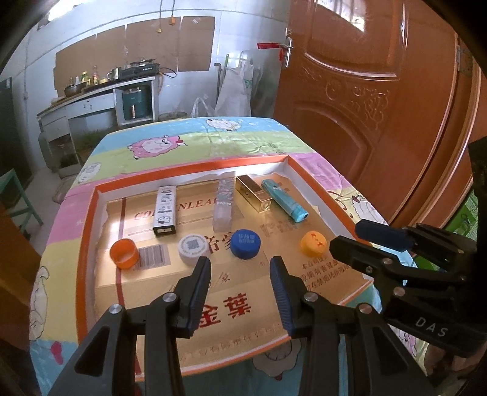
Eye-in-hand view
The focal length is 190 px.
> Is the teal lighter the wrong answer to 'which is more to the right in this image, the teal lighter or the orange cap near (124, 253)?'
no
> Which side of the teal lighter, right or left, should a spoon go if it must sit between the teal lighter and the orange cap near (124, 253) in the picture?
left
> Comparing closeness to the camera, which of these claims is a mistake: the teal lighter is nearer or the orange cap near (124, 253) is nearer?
the teal lighter is nearer
